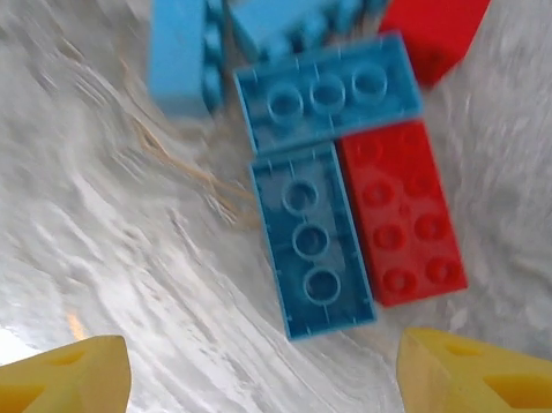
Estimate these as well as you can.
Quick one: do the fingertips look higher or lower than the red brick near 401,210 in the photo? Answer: Lower.
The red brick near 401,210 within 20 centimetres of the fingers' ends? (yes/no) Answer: Yes.
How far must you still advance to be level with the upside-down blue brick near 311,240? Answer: 6.7 centimetres.
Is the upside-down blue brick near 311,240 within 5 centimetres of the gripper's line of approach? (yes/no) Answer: Yes.
